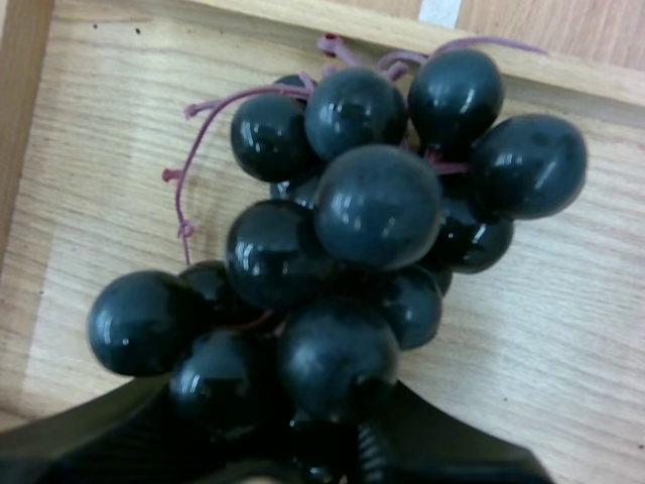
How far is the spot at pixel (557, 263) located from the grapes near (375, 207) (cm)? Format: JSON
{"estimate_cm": 8.2}
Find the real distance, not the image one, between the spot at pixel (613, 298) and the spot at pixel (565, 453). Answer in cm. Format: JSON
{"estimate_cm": 5.0}
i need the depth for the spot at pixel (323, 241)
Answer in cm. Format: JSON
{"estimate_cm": 7.1}
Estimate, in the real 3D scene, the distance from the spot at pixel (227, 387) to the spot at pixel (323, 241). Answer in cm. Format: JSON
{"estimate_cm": 3.3}
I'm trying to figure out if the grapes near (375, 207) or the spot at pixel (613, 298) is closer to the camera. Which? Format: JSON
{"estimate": "grapes near (375, 207)"}
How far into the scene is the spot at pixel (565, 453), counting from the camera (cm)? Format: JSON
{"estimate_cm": 12.0}
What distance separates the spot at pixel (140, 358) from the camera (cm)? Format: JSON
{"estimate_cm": 7.5}
